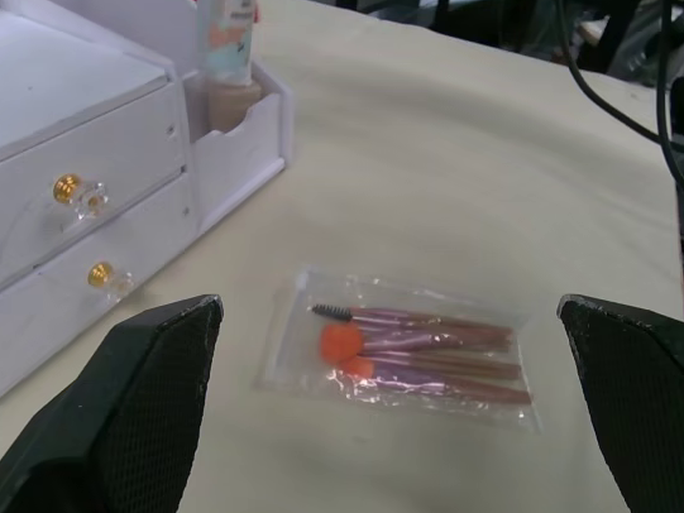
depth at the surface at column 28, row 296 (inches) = 9
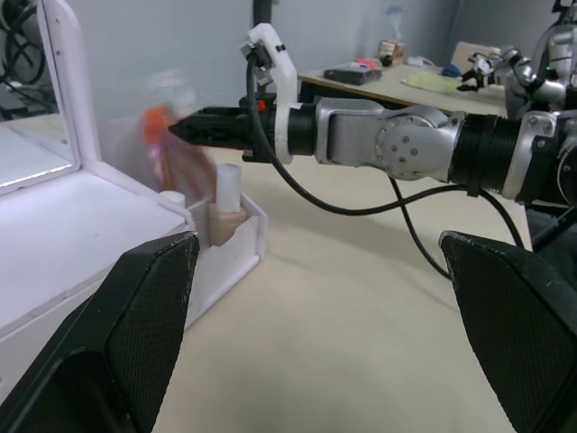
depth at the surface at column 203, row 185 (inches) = 15
